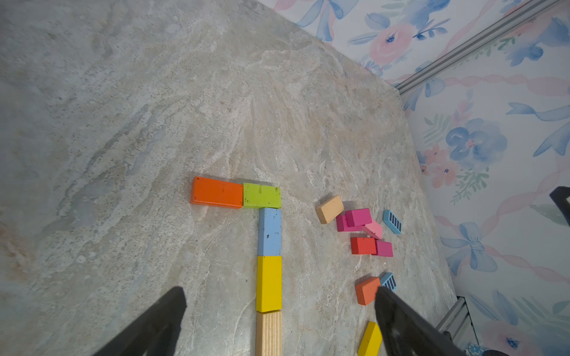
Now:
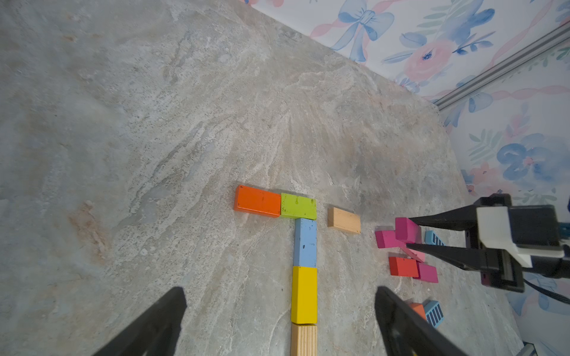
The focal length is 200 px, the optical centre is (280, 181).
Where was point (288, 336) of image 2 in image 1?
[253, 325]
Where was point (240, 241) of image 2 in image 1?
[199, 236]
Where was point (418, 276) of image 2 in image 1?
[376, 252]
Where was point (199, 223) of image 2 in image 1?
[149, 221]
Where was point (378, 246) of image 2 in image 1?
[342, 228]
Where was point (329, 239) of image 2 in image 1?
[294, 226]
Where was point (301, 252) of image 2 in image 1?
[265, 242]
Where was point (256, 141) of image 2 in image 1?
[214, 127]
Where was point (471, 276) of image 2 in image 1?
[420, 247]
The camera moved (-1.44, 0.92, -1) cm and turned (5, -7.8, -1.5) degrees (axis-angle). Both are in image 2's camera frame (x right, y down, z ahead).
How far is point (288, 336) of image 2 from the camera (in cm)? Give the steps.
Same point in image 1: (253, 325)
Lens distortion: small, but non-square pixels can throw off triangulation
Depth by eye ≈ 23.9 cm
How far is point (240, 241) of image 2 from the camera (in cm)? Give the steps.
Same point in image 1: (199, 236)
Lens distortion: small
Without the rotation = (199, 236) rotated by (-5, 7.8, 1.5) degrees = (226, 251)
Parallax in x = 226 - 240 = -14 px
Pixels from centre = 226 - 280 = -54 px
Depth = (focal length * move right - pixels from centre * move ahead) / parallax = (200 * (-1.44) - (-54) * (-1)) / (-14) = (-288 - 54) / (-14) = -342 / (-14) = 24.4 cm
